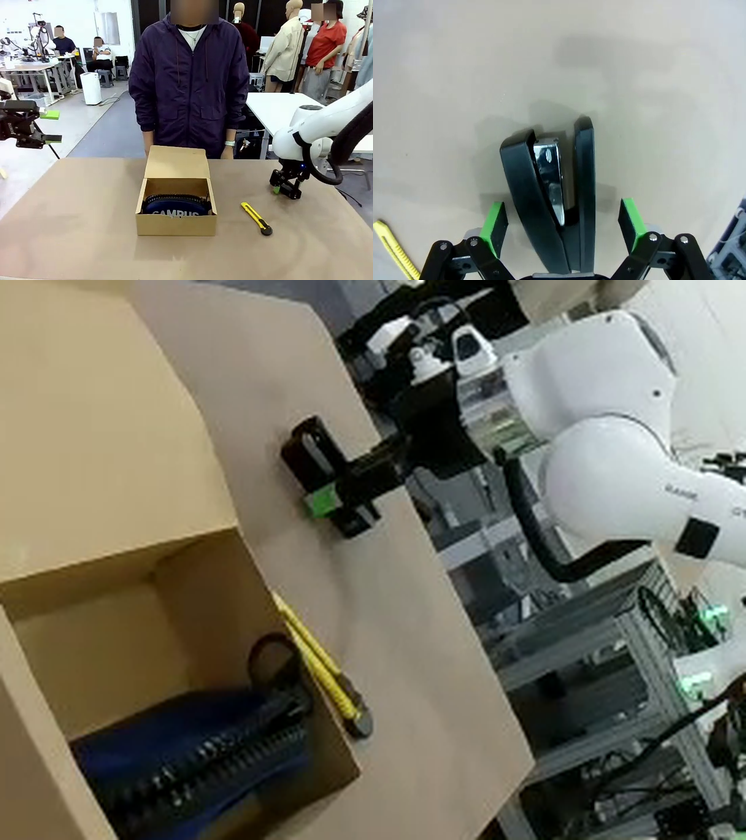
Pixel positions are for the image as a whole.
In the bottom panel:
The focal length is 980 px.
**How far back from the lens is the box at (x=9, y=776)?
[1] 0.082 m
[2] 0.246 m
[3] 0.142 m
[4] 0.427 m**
4

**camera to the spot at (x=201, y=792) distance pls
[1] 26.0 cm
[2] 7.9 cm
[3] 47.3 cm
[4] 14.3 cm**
3

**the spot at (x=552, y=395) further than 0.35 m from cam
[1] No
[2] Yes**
2

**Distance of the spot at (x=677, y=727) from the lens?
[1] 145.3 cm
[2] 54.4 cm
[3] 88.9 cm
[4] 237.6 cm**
4

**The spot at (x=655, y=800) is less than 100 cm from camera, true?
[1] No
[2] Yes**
1

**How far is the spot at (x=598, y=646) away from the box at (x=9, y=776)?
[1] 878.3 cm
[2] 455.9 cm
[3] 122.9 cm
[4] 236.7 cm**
4

